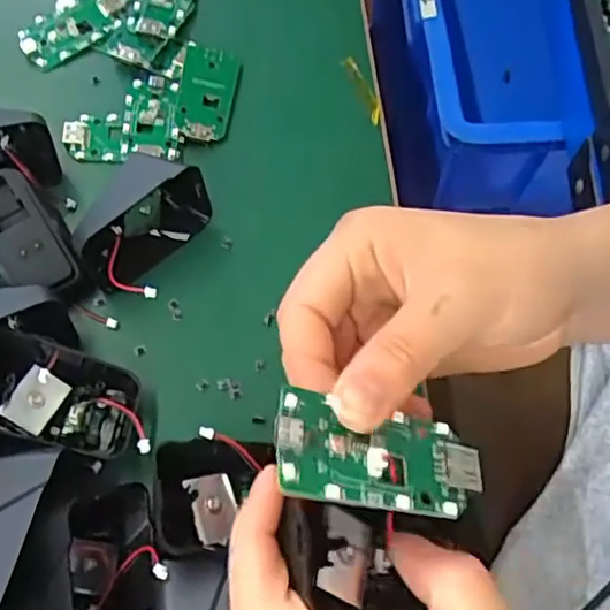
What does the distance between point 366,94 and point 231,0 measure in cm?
10.4

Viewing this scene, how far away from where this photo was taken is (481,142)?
0.54 metres

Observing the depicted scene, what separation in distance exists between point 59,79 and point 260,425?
0.23 m

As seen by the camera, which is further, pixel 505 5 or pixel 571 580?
pixel 505 5

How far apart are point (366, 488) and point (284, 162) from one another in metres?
0.23

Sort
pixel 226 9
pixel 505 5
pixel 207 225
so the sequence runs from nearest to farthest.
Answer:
pixel 207 225
pixel 226 9
pixel 505 5

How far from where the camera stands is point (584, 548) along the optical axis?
0.37 metres

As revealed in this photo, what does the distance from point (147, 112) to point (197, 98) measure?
0.03m

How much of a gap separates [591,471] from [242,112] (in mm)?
270

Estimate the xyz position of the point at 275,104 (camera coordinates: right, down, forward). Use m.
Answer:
(-0.017, -0.116, 0.402)

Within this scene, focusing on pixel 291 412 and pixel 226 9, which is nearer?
pixel 291 412

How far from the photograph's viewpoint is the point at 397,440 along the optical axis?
0.22 m

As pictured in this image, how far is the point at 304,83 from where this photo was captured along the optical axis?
1.339 feet

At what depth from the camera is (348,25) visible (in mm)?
415

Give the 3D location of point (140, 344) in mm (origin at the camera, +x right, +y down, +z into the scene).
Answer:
(-79, 19, 333)

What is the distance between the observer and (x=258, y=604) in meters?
0.19

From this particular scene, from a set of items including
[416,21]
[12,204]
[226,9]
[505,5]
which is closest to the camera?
[12,204]

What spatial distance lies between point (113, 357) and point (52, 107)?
15.2 centimetres

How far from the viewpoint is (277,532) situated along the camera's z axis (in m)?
0.20

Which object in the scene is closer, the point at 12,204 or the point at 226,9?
the point at 12,204

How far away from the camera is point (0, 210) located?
32.3 cm

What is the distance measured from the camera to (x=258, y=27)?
41.4 cm

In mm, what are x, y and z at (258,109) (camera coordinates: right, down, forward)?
(-27, -112, 398)
